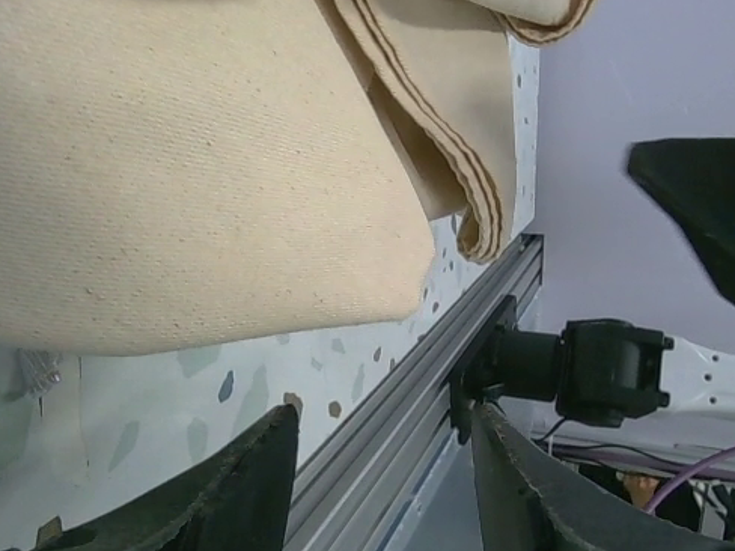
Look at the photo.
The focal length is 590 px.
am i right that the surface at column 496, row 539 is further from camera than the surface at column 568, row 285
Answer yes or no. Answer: no
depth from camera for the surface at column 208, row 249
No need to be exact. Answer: 102 mm
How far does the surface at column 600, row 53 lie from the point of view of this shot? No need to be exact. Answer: 688 mm
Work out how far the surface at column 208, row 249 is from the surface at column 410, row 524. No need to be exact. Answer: 339 mm
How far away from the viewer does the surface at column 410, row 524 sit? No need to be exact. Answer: 388 mm
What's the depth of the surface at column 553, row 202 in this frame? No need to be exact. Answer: 762 mm
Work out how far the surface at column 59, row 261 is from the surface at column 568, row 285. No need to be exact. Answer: 771 mm
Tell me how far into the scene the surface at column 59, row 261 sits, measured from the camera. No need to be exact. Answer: 91 mm
